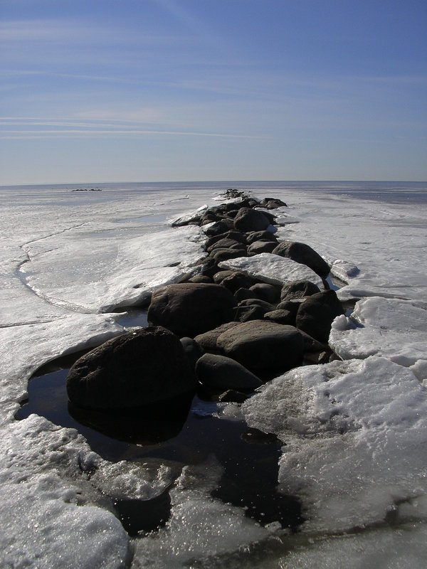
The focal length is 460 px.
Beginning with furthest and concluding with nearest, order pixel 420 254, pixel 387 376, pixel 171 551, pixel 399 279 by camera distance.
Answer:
pixel 420 254 → pixel 399 279 → pixel 387 376 → pixel 171 551

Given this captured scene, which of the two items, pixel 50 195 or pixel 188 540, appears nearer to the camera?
pixel 188 540

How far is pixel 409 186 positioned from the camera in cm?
7975

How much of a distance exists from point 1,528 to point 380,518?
1.85m

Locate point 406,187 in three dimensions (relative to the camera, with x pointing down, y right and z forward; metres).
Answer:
(-15.88, 31.48, 74.81)

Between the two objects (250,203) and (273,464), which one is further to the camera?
(250,203)

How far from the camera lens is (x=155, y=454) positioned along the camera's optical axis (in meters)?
2.90

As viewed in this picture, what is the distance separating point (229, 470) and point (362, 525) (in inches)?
31.3

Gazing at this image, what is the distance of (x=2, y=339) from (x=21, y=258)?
5654mm

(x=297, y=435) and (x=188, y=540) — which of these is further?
(x=297, y=435)

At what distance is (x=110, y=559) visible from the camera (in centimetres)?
204

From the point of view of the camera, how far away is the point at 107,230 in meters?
14.3

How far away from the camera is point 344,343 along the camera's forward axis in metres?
4.46

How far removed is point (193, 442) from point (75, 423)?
91cm

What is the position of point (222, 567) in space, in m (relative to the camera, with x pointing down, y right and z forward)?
(1.23, 0.04, 1.99)

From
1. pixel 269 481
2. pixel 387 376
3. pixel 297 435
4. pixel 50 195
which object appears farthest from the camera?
pixel 50 195

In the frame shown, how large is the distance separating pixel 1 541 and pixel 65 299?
4.63m

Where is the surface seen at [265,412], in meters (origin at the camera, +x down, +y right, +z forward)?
(0.94, 0.38, 3.35)

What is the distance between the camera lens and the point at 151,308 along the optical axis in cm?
551

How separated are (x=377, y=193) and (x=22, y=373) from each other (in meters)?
48.2

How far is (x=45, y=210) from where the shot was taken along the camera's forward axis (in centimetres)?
2619

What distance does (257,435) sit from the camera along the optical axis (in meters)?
3.07

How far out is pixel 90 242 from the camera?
1173 centimetres
